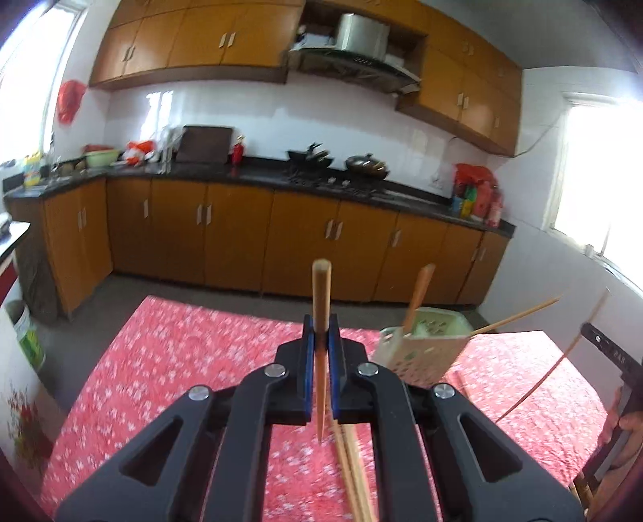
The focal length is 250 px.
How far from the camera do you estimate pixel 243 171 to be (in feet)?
4.719

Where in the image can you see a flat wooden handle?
(420, 297)

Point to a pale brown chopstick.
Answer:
(322, 305)

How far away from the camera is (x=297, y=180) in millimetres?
1417

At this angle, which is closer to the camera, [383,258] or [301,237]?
[301,237]

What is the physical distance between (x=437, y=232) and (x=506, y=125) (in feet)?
4.228

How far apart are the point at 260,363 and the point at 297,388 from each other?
336 millimetres

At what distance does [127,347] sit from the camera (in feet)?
0.986

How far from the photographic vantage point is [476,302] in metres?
1.925

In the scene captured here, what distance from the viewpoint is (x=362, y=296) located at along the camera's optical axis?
170.3 cm

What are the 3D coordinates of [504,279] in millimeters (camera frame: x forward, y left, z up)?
(1717, -1602, -149)

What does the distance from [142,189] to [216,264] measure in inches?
26.86

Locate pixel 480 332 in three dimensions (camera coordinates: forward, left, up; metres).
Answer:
(0.292, -0.229, -0.102)

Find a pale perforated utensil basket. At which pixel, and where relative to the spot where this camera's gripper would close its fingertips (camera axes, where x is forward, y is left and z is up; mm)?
(426,353), offset (172, -146, -92)

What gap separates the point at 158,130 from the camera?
1.478 metres

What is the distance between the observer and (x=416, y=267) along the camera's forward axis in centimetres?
165.7

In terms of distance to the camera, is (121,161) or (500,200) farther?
(500,200)

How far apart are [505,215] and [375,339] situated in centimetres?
208.9

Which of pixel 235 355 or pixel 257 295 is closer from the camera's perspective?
pixel 235 355

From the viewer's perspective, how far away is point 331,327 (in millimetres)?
106
